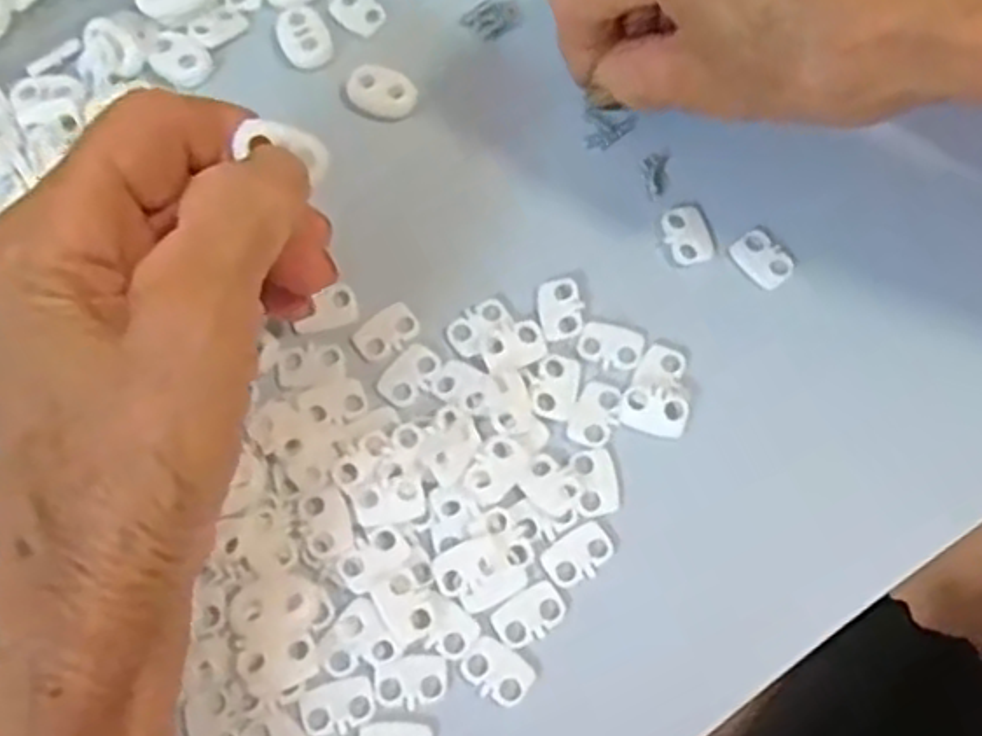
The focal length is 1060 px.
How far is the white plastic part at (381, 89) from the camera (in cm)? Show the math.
Endpoints: (344, 92), (418, 92)
Real size ≈ 2.3 cm
Apparent size = 418 - 344 = 74 px
Distance from the camera = focal length × real size / apparent size = 1060 × 2.3 / 74 = 32.9 cm
